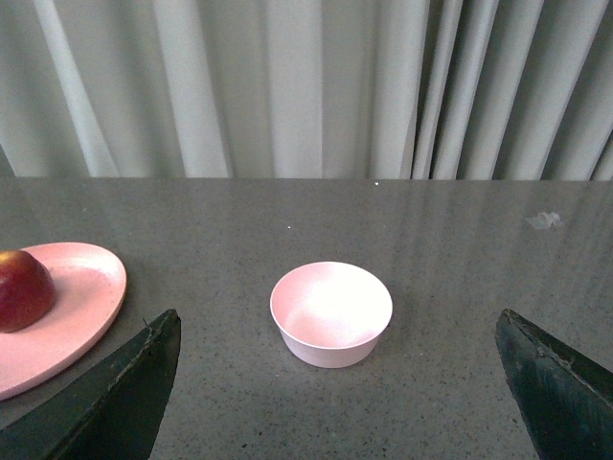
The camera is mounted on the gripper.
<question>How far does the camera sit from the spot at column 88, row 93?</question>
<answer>61.5 centimetres</answer>
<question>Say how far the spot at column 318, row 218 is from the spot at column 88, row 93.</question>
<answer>42.6 centimetres</answer>
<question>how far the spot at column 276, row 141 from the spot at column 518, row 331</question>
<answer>63.5 centimetres</answer>
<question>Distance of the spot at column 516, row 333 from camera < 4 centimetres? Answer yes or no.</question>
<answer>no</answer>
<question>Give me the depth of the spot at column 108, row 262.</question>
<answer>46.9 centimetres</answer>
